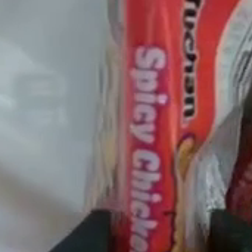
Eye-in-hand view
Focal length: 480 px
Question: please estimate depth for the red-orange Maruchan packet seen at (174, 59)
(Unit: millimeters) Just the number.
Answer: 84

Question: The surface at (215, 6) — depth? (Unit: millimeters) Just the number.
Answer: 85

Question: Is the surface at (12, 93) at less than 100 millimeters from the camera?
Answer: no

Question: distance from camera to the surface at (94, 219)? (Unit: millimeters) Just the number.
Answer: 96

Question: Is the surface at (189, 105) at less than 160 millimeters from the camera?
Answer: yes

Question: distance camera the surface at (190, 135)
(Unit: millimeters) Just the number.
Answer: 86

